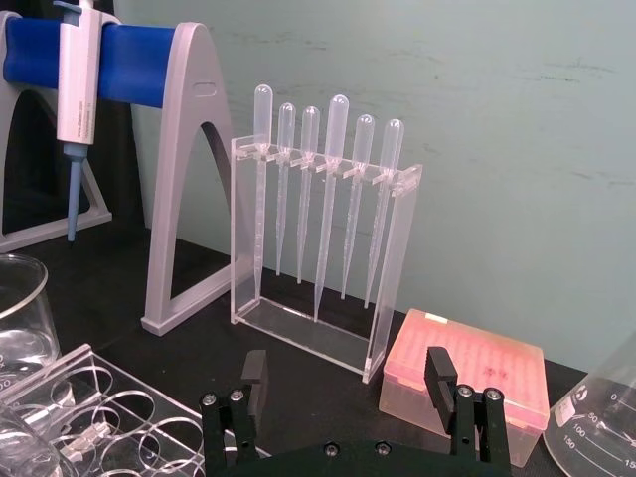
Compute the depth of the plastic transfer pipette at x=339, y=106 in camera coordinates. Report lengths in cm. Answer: From the viewpoint of this photo, the plastic transfer pipette at x=339, y=106 is 29 cm away.
